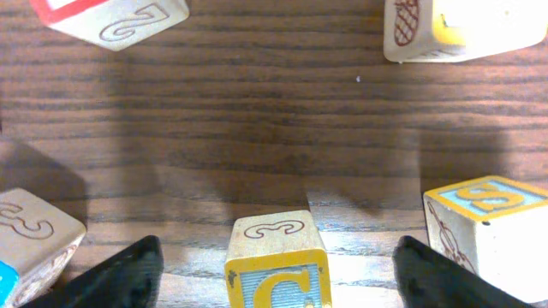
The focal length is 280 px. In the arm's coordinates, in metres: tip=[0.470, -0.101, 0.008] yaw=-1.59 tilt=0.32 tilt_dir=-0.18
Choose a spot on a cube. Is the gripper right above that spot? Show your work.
Cube: at (276, 269)
Going straight down, the gripper lands at: (273, 252)
Offset right in the picture ≈ 0.001 m
Offset up in the picture ≈ 0.004 m
Picture right, in the arm's axes = (cos(yaw), sin(yaw)) = (cos(-1.59), sin(-1.59)) = (-0.019, -1.000)
Picture up, in the arm's axes = (-sin(yaw), cos(yaw)) = (1.000, -0.019)
Move = offset right × picture right + offset up × picture up = 0.001 × (-0.019, -1.000) + 0.004 × (1.000, -0.019) = (0.004, -0.001) m
New position = tip + move = (0.470, -0.101) + (0.004, -0.001) = (0.474, -0.102) m
Length of the move = √(0.004² + (-0.001)²) = 0.004 m
Lined up (within 0.02 m)? 0.004 < 0.02, so yes
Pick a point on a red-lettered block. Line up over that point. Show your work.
Red-lettered block: at (113, 24)
Going straight down, the gripper lands at: (273, 252)
Offset right in the picture ≈ -0.045 m
Offset up in the picture ≈ 0.072 m
Picture right, in the arm's axes = (cos(yaw), sin(yaw)) = (cos(-1.59), sin(-1.59)) = (-0.019, -1.000)
Picture up, in the arm's axes = (-sin(yaw), cos(yaw)) = (1.000, -0.019)
Move = offset right × picture right + offset up × picture up = -0.045 × (-0.019, -1.000) + 0.072 × (1.000, -0.019) = (0.073, 0.044) m
New position = tip + move = (0.470, -0.101) + (0.073, 0.044) = (0.543, -0.057) m
Length of the move = √(0.073² + 0.044²) = 0.085 m
Lined up before moving (within 0.02 m)? 0.085 ≥ 0.02, so no
